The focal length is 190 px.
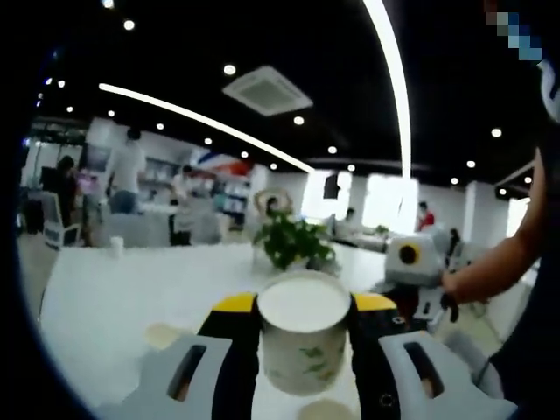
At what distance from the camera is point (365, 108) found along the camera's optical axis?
8.201ft

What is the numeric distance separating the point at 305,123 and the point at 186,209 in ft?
9.143

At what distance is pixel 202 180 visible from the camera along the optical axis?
482.4cm

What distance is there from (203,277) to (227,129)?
3.587 meters

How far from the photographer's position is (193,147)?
4492mm

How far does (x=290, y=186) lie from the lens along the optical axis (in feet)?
21.224

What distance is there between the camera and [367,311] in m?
0.079

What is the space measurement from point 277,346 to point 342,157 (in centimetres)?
516.5

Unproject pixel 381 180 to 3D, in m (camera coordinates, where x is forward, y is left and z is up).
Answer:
(5.018, -2.431, 0.998)

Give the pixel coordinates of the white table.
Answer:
(114, 297)

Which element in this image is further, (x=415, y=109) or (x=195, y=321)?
(x=415, y=109)

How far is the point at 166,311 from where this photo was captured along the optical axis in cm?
37.2

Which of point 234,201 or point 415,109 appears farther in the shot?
point 234,201

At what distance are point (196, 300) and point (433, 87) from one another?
294.8 centimetres

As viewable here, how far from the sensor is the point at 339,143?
4.254m

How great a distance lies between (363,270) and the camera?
3.678 ft

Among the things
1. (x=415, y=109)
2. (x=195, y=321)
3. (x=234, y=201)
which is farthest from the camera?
(x=234, y=201)

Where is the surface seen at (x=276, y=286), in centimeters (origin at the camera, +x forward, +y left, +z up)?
(10.5, 1.3, -4.3)

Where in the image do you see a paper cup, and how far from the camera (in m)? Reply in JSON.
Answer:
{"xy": [304, 331], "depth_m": 0.074}
